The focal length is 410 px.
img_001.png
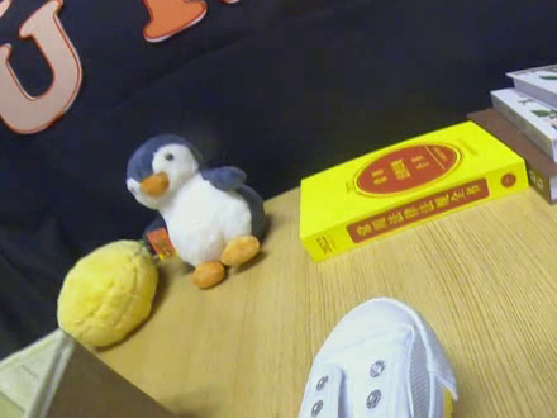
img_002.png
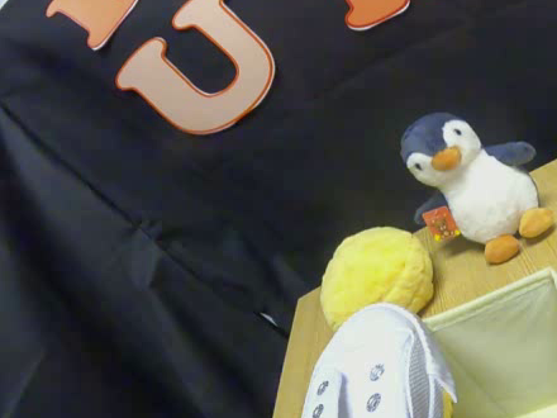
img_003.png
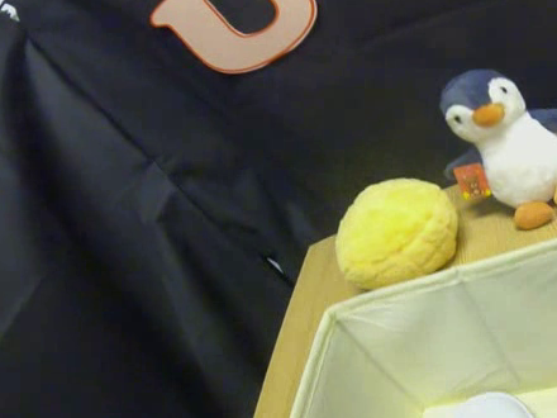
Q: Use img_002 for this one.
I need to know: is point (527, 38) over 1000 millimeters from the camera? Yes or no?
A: no
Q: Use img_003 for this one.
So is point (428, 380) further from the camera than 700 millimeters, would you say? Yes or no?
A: no
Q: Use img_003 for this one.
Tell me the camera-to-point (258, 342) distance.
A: approx. 1008 millimeters
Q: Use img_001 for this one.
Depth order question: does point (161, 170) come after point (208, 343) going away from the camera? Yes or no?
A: yes
